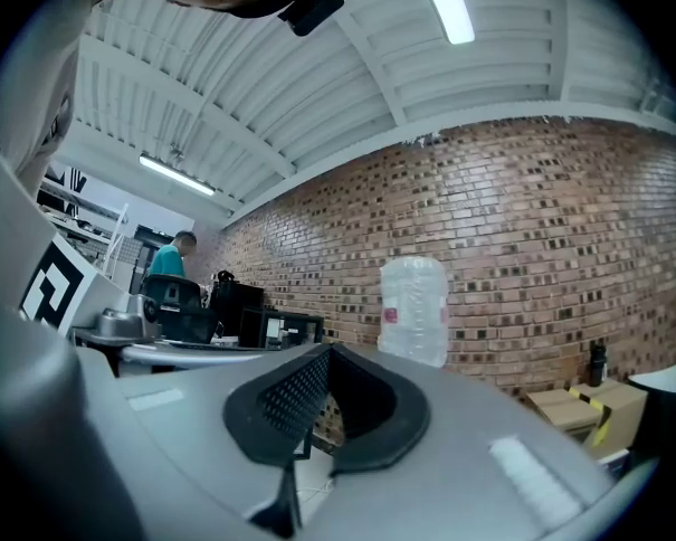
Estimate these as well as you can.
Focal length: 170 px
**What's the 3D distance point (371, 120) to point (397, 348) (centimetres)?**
My estimate is 196.2 centimetres.

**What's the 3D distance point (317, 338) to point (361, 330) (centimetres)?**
My estimate is 26.7 centimetres.

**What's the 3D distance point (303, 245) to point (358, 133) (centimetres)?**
My estimate is 134.8 centimetres.

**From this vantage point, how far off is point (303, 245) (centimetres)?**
That's 146.4 centimetres.

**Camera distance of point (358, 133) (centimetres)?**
I'd estimate 149.0 centimetres.

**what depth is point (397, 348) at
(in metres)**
Approximately 0.527 metres.

